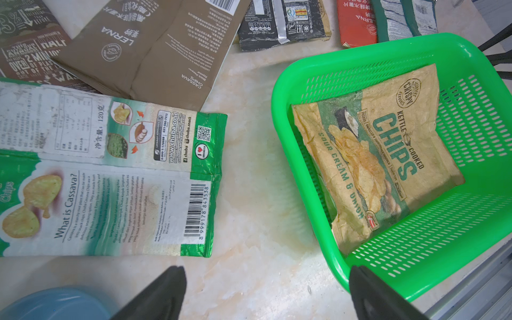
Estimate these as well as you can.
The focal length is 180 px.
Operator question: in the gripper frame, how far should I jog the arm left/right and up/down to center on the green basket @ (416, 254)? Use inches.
You'd move 7.2 in to the right and 3.6 in down.
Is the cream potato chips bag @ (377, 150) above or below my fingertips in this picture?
The cream potato chips bag @ (377, 150) appears above the fingertips in the picture.
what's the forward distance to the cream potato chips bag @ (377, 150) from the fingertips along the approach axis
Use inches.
It's 7.9 in.
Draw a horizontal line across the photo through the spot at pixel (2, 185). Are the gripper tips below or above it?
The gripper tips appear below the spot at pixel (2, 185) in the photo.
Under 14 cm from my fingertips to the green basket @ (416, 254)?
No.
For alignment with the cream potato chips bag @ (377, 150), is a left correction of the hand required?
No.
